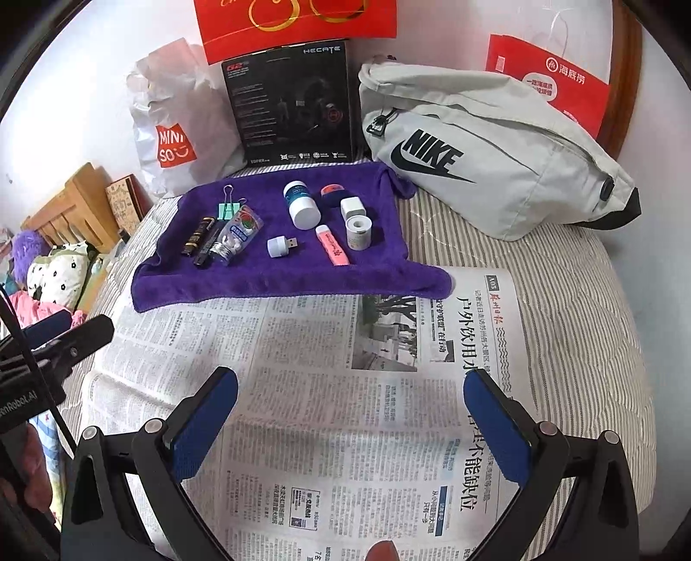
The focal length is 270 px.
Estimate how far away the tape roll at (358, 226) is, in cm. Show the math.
Physical size ≈ 4.1 cm
Edges: (358, 215), (358, 250)
Apparent size = 250 - 215 = 35 px
Distance from the camera = focal length × physical size / apparent size = 270 × 4.1 / 35 = 31.6 cm
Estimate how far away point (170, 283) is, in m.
0.27
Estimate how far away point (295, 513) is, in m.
0.16
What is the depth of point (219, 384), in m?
0.09
